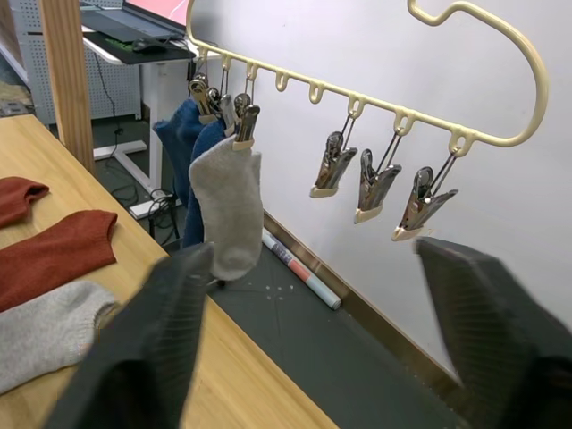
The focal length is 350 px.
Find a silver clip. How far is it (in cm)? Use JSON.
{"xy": [245, 136], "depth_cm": 31.7}
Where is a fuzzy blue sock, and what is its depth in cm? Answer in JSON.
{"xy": [177, 133], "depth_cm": 37.9}
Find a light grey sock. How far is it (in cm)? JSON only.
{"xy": [46, 332], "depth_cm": 32.6}
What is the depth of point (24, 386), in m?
0.296
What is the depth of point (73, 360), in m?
0.318
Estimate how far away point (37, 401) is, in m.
0.289
